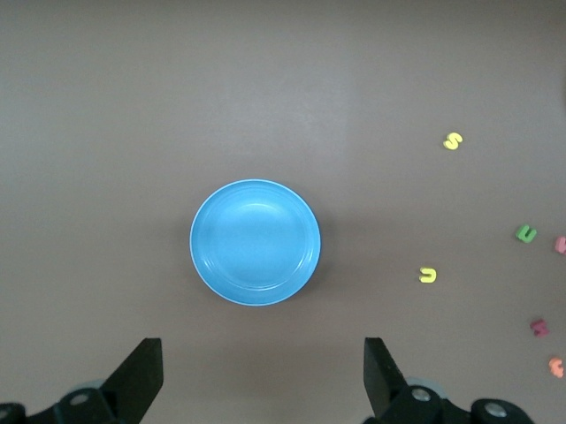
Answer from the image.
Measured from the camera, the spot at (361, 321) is 56.7 centimetres away.
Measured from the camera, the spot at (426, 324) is 56.8 centimetres away.
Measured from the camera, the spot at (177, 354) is 57.6 centimetres away.
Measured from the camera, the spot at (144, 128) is 51.9 centimetres away.
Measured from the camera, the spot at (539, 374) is 58.3 centimetres away.
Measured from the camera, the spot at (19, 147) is 52.4 centimetres away.
